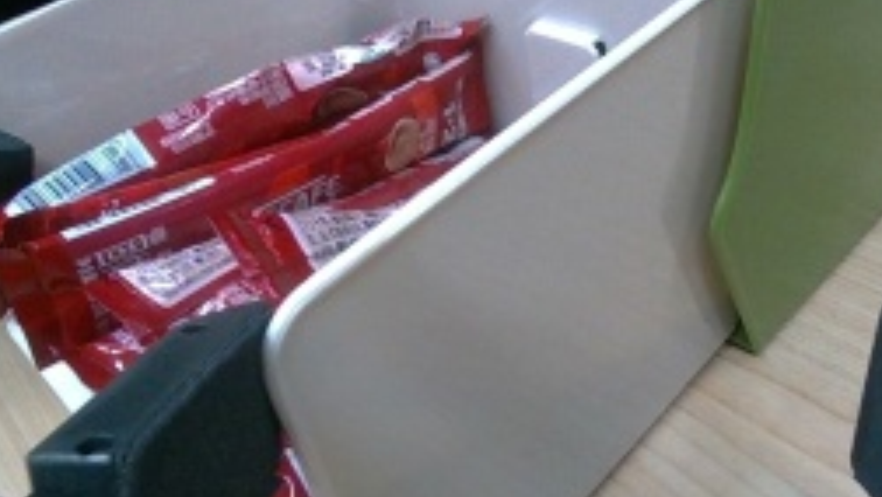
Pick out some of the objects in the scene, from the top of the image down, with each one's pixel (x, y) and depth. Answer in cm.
- red snack packet: [288, 246], 17.9 cm
- red snack packet: [148, 299], 17.0 cm
- red snack packet: [106, 358], 17.0 cm

